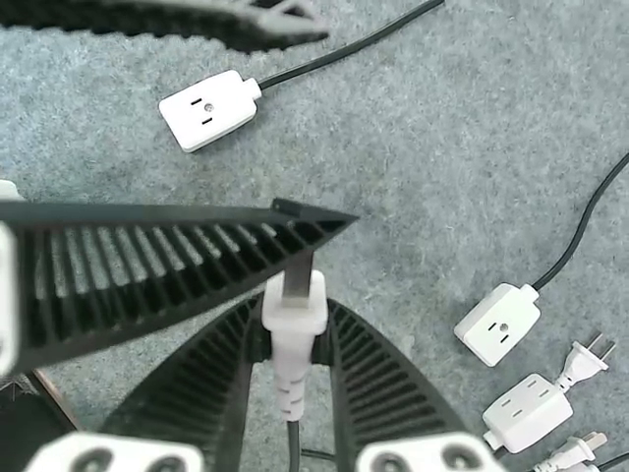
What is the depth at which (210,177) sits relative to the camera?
10.73 inches

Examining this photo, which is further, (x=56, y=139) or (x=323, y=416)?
(x=323, y=416)

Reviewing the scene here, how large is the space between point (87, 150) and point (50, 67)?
5.2 cm

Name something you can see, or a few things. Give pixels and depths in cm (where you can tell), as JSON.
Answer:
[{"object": "white plug", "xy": [291, 331]}, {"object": "loose plug", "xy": [588, 361], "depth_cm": 30.2}, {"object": "carpet", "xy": [424, 148], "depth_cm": 29.0}]

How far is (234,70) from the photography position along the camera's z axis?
0.271m

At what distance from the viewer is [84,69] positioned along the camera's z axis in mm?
260

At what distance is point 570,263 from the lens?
0.309 meters

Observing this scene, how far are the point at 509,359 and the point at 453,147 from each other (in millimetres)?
150

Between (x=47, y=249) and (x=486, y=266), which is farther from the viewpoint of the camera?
(x=486, y=266)

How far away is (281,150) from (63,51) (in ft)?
0.450

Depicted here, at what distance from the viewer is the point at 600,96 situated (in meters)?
0.307

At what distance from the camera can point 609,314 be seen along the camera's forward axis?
0.315m

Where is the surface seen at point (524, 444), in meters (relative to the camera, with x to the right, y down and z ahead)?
(0.127, 0.132, 0.282)

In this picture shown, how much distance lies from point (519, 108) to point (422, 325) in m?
0.159

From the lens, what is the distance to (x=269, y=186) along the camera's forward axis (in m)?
0.278

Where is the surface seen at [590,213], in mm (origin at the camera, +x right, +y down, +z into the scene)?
(182, -16, 304)

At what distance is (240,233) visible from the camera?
84 mm

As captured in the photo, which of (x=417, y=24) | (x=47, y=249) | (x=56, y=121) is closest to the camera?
(x=47, y=249)
